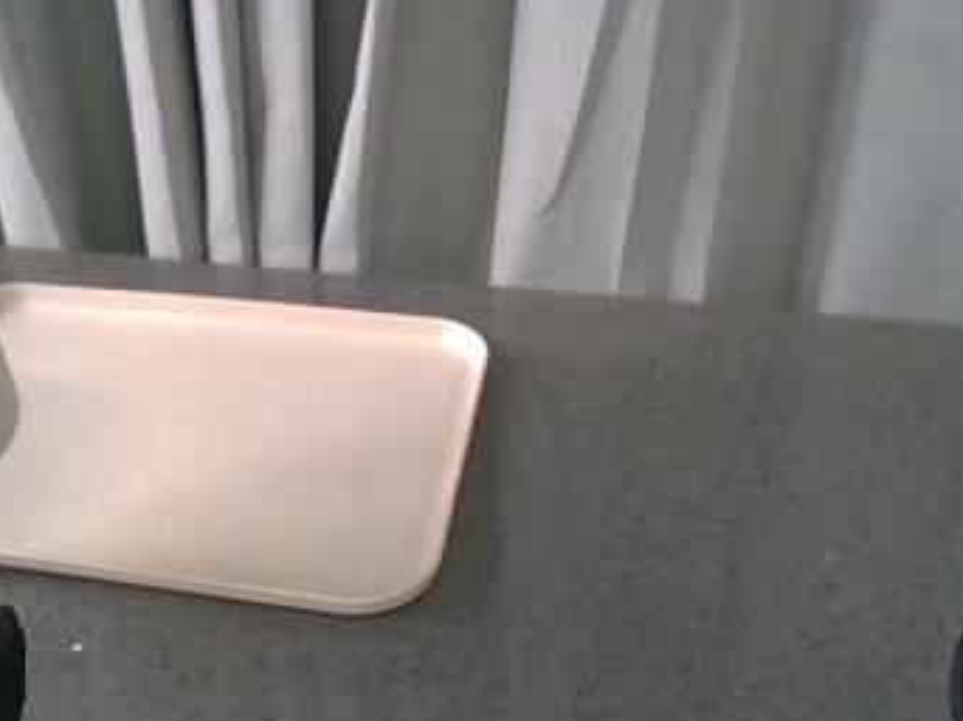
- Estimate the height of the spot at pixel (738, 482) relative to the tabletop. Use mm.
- 0 millimeters
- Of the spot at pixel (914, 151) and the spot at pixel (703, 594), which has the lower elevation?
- The spot at pixel (703, 594)
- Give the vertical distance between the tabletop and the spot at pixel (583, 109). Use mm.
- 123 millimeters
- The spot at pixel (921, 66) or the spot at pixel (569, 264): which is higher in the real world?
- The spot at pixel (921, 66)
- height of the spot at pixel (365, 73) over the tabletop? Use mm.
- 133 millimeters
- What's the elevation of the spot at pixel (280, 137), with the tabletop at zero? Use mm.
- 89 millimeters
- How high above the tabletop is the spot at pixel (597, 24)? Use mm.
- 169 millimeters
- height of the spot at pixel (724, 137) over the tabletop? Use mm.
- 107 millimeters
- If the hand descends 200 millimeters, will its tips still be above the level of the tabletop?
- Yes
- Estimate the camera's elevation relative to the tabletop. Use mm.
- 317 millimeters
